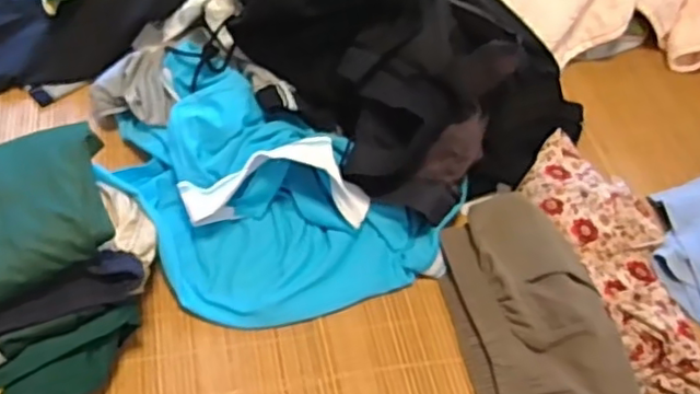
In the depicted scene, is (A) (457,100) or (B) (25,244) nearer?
(B) (25,244)

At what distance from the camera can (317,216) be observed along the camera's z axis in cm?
81.9

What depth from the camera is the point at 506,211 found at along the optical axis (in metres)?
0.794

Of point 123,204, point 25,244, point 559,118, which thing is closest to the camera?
point 25,244

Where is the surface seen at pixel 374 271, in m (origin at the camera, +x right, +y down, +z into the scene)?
(0.026, 0.087, 0.809)

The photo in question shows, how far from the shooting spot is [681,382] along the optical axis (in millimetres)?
777

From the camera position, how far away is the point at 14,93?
0.861 m

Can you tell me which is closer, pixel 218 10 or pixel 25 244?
pixel 25 244

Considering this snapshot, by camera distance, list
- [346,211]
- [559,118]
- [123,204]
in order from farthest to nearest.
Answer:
[559,118] → [346,211] → [123,204]

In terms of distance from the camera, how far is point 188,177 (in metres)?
0.770

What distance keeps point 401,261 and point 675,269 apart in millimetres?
341

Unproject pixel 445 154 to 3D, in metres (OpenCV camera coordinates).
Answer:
(0.108, -0.050, 0.791)

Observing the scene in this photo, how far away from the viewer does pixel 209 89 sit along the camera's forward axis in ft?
2.617

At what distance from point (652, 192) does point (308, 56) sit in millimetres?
530

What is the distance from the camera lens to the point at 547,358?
744 mm

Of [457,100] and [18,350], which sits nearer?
[18,350]

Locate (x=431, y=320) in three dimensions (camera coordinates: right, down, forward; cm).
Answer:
(9.0, 14.0, 79.4)

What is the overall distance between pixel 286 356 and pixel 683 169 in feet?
2.163

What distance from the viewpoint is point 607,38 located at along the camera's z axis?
1.065 metres

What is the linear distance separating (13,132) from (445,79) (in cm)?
55.2

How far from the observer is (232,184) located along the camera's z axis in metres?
0.747

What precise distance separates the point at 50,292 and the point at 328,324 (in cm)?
29.3

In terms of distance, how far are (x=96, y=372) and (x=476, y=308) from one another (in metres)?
0.405
